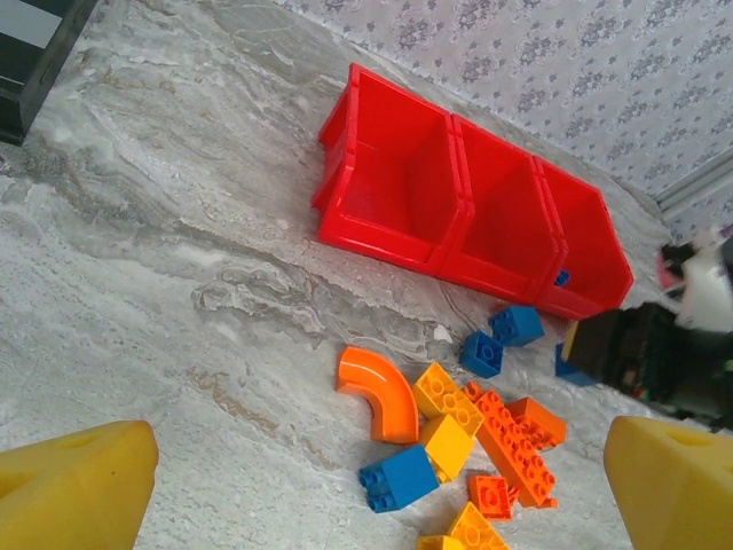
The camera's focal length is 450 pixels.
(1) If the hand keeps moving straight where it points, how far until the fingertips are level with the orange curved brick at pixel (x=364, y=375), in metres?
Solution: About 0.212 metres.
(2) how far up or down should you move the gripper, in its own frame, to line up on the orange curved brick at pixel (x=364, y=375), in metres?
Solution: Down: 0.147 metres.
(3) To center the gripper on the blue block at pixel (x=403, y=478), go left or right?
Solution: Right.
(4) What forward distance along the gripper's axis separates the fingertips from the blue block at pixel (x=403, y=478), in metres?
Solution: About 0.146 metres.
